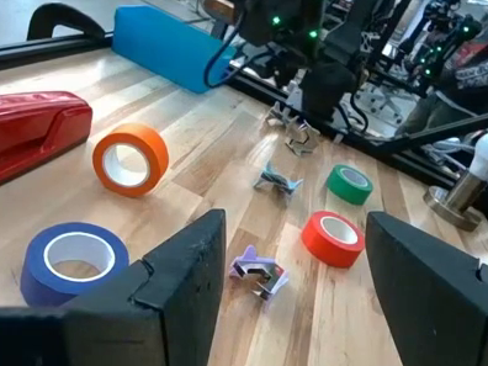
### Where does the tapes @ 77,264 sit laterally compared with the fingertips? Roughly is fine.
Left by 14 cm.

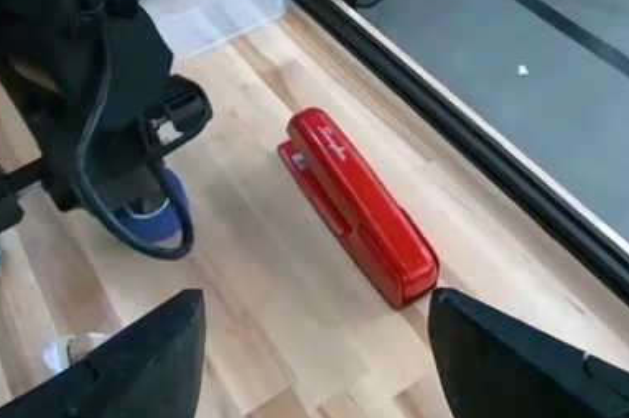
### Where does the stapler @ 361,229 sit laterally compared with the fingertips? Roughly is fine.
Right by 5 cm.

